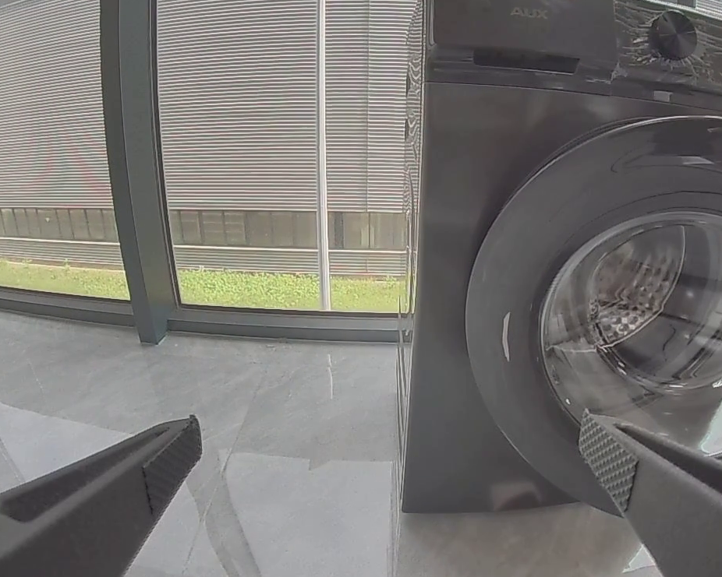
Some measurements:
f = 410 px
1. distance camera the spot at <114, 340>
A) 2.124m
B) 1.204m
B
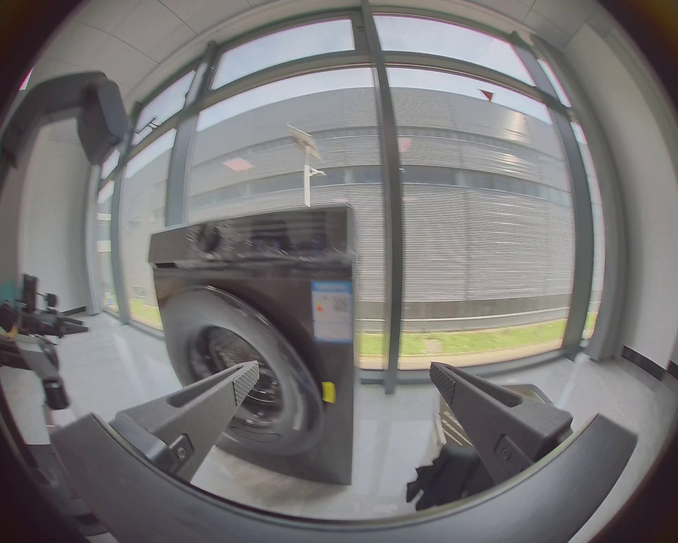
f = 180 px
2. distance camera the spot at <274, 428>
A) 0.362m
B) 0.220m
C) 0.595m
A
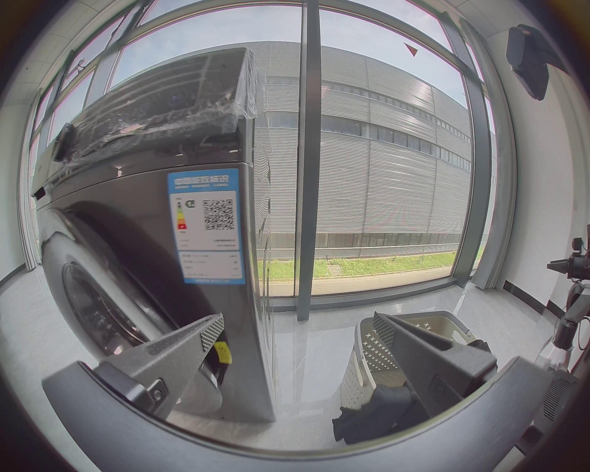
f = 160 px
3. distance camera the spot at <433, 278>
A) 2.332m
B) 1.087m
B
